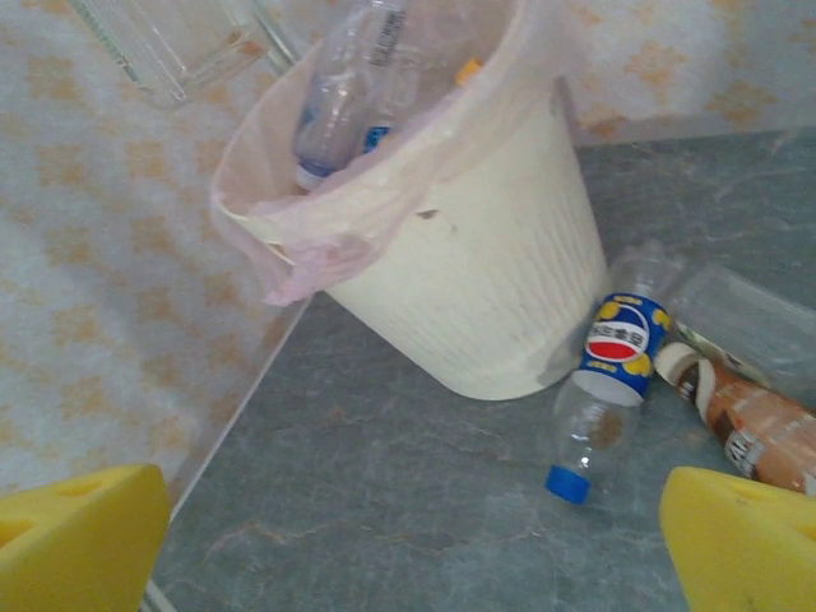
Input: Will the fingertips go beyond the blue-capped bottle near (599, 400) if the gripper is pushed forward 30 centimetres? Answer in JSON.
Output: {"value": true}
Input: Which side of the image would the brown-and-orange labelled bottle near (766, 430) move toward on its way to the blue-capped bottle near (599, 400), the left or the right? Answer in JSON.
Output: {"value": "left"}
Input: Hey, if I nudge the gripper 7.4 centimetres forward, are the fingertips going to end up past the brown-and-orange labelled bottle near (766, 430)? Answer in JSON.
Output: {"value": false}
